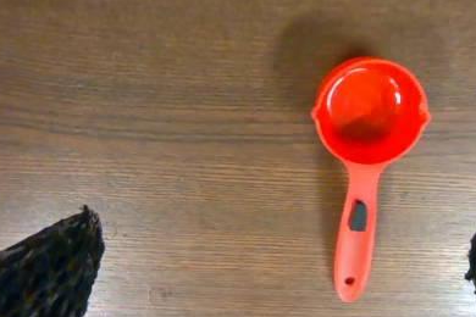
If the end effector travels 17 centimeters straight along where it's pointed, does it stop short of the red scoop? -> no
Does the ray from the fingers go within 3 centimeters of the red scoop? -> no
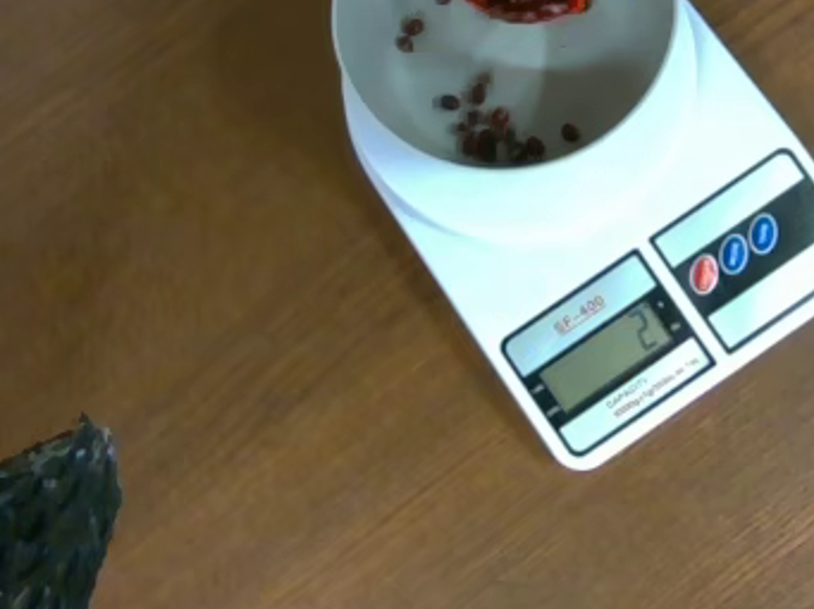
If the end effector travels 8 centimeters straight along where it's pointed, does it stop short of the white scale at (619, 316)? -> yes
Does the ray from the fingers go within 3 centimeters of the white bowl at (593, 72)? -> no
